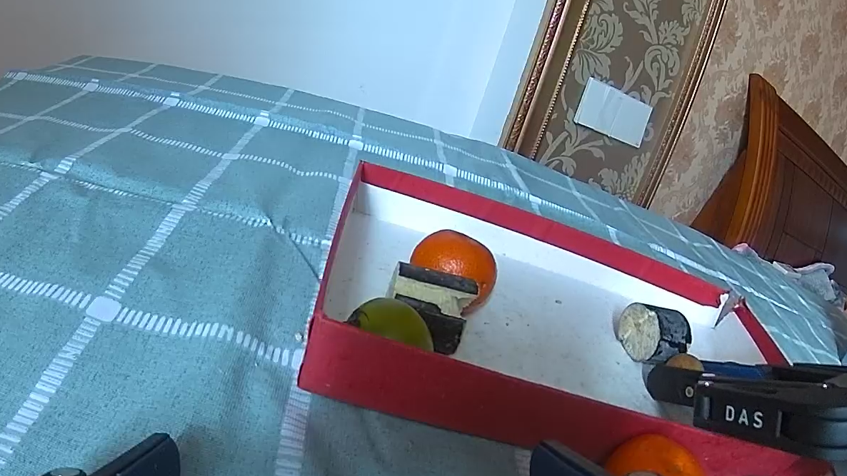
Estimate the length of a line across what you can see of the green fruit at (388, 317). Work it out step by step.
True size ≈ 2.8 cm
Edge pixels: (358, 307), (428, 330)
Size in pixels = √((428 − 358)² + (330 − 307)²) = 74 px
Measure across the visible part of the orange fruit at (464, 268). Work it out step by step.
True size ≈ 4.1 cm
Edge pixels: (427, 236), (491, 291)
Size in pixels = √((491 − 427)² + (291 − 236)²) = 84 px
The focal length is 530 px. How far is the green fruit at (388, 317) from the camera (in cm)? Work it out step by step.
Depth = focal length × true size / size in pixels = 530 × 2.8 / 74 = 20.1 cm
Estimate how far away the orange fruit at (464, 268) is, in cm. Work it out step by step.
Depth = focal length × true size / size in pixels = 530 × 4.1 / 84 = 25.9 cm
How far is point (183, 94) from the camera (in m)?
0.490
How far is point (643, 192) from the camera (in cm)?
96.4
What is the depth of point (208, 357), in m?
0.196
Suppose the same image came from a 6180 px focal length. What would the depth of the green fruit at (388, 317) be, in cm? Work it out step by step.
Depth = focal length × true size / size in pixels = 6180 × 2.8 / 74 = 233.8 cm
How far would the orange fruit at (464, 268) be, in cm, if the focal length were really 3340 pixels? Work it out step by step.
Depth = focal length × true size / size in pixels = 3340 × 4.1 / 84 = 163.0 cm
